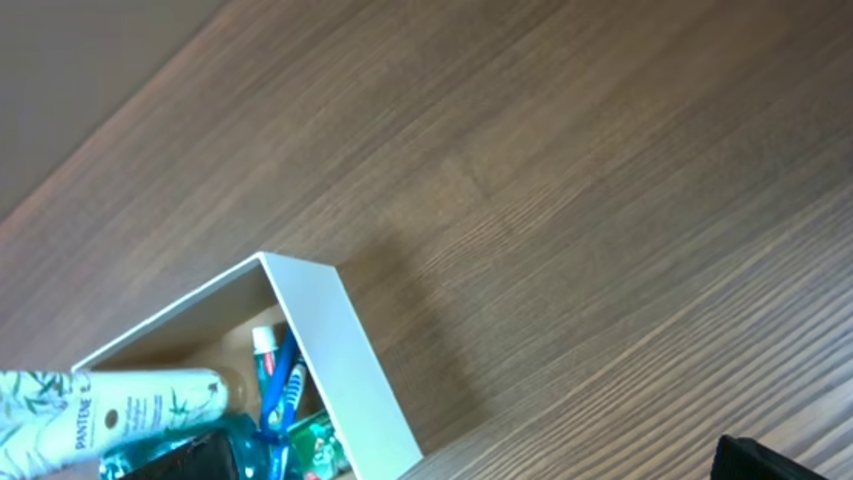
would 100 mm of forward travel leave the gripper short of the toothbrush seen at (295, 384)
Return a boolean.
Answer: True
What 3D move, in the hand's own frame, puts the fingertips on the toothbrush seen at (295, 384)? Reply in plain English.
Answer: You'd move 163 mm to the left, 188 mm down and 271 mm forward.
